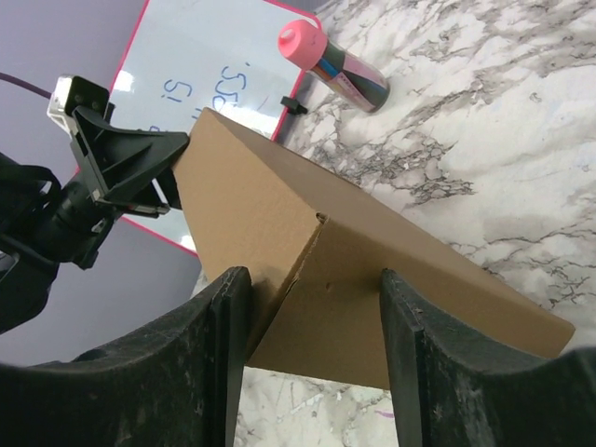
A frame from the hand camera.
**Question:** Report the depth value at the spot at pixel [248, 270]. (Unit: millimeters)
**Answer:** 148 mm

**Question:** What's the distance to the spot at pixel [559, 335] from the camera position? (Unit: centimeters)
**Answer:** 20.8 cm

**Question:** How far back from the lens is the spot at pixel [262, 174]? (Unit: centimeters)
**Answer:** 18.2 cm

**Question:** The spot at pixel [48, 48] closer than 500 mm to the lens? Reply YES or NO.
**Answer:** NO

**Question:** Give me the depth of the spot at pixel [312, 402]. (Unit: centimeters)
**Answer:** 38.3 cm

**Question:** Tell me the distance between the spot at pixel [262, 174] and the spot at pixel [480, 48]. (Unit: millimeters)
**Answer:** 287 mm

